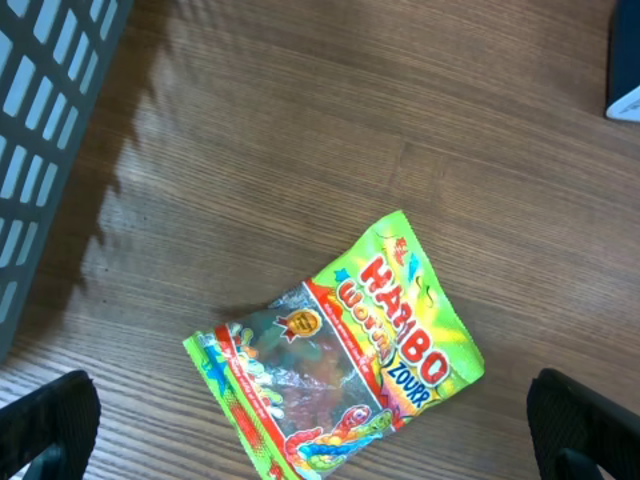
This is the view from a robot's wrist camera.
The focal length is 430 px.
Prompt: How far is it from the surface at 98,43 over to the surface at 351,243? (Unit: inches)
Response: 8.4 in.

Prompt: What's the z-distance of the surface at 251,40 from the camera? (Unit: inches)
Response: 12.9 in.

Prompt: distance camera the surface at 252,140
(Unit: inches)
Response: 12.7 in.

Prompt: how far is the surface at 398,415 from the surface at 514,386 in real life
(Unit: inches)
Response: 4.4 in.

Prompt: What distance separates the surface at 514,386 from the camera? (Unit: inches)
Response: 13.4 in.

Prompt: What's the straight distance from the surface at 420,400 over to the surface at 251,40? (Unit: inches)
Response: 11.4 in.

